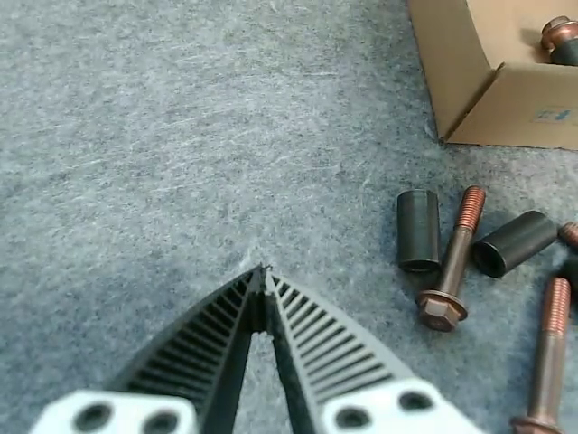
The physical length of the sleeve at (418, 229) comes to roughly 4cm.
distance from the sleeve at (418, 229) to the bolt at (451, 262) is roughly 2cm
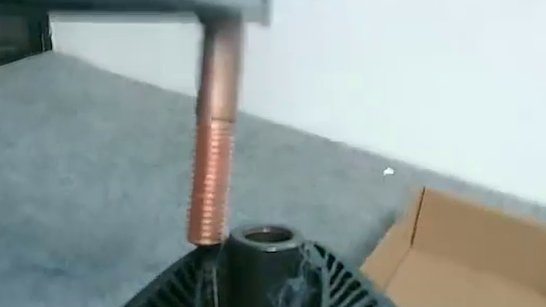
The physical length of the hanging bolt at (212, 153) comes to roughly 5cm.
